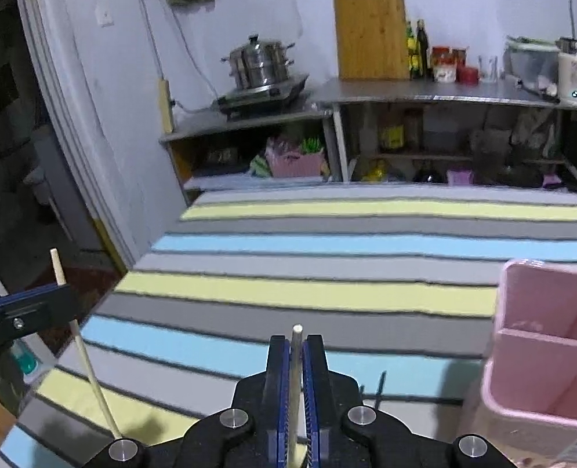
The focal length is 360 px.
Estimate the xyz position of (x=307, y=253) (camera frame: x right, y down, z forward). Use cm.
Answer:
(2.6, 2.8, 49.3)

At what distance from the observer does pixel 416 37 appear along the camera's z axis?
1.30 metres

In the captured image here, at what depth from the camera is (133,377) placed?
35.8 cm

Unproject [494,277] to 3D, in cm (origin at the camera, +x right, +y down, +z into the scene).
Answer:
(24.8, 4.8, 37.7)

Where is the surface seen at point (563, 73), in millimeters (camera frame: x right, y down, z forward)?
(935, -571, 857)

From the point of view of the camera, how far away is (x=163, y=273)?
0.52 metres

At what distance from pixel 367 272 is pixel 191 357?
23.4cm

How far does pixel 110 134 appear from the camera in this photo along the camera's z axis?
1.20 metres

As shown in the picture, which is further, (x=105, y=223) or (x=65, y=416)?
(x=105, y=223)

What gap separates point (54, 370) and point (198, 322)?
0.22m

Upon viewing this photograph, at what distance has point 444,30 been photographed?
1.27 metres

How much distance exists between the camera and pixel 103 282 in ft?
5.80

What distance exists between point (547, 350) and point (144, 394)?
0.37 meters

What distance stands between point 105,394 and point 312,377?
363 millimetres

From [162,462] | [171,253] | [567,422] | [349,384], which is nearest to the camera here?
[162,462]

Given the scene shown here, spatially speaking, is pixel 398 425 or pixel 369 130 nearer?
pixel 398 425

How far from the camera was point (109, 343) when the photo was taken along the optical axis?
0.41m

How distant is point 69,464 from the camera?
0.863ft

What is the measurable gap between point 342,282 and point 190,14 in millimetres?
1722

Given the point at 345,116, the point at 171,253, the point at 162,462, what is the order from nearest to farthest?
the point at 162,462, the point at 171,253, the point at 345,116

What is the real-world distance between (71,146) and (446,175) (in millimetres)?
1557

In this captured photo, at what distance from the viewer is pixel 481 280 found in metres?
0.38

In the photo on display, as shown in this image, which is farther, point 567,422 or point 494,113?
point 494,113
